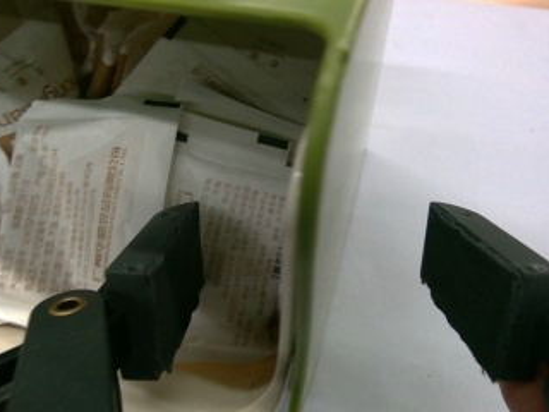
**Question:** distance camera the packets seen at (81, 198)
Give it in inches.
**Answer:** ~3.8 in

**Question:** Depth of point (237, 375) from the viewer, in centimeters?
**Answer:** ~10.0 cm

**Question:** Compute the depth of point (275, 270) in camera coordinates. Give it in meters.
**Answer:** ~0.107 m

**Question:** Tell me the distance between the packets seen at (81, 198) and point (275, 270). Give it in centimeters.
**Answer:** ~5.5 cm

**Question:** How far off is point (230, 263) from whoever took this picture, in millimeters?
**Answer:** ~105 mm

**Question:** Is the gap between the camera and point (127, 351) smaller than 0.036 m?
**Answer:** No

